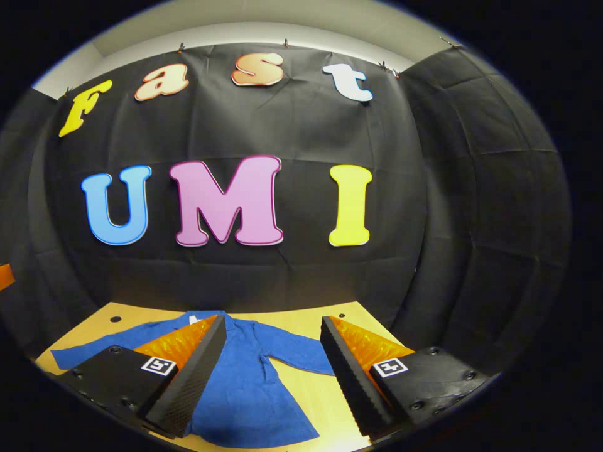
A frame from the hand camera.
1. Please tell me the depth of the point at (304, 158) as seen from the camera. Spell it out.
twenty-four inches
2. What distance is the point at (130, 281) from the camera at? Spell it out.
twenty-one inches
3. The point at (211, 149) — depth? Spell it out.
twenty-one inches
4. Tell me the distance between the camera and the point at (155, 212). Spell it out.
twenty inches
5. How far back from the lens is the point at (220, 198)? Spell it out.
twenty-two inches
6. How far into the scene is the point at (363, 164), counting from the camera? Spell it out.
twenty-six inches
